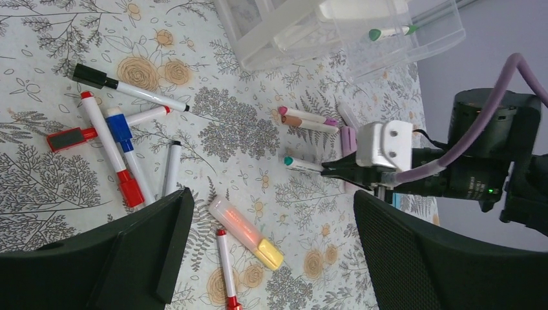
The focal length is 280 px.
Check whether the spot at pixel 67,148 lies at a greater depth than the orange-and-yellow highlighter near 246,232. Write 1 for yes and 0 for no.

0

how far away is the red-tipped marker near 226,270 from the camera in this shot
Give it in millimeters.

299

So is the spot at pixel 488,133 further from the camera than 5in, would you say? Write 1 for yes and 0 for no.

1

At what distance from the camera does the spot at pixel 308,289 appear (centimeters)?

38.4

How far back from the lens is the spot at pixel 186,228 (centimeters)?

13.9

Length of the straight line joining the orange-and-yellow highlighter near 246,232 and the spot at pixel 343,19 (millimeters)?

252

